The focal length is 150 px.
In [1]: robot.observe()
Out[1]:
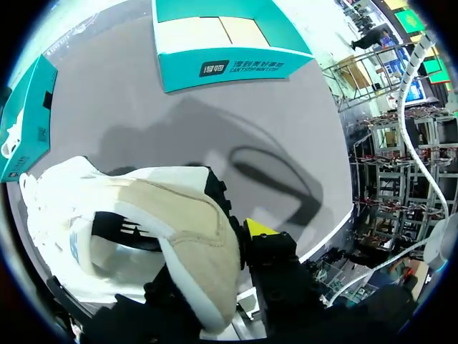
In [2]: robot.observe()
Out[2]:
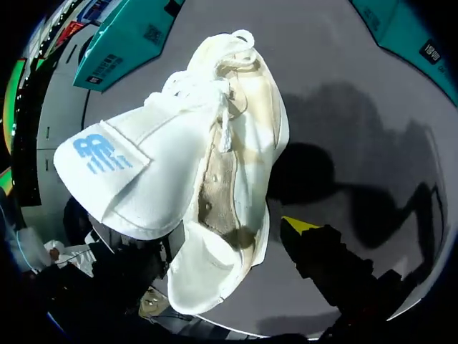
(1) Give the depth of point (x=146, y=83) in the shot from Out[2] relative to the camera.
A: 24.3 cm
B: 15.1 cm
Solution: A
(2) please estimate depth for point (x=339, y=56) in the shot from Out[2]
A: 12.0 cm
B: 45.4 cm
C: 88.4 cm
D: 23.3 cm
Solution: A
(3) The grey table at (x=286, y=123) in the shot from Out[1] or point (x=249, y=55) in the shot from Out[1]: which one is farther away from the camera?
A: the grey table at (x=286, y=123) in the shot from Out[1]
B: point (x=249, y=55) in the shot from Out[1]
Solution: A
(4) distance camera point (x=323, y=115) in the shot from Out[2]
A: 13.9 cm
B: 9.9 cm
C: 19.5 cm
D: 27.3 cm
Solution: A
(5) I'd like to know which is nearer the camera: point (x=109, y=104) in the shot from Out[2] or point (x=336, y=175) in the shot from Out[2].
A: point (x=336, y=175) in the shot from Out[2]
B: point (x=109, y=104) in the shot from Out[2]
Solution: A
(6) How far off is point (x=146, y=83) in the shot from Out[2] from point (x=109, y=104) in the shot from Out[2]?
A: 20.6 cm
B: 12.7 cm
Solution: A
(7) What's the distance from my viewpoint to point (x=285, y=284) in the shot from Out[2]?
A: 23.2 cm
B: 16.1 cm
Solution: B
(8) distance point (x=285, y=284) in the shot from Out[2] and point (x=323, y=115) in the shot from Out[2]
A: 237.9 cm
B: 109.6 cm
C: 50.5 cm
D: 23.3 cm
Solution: D
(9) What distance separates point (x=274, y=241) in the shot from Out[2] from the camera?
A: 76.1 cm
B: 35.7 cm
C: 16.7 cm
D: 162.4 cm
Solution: C
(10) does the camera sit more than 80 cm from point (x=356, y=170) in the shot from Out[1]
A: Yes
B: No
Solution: A
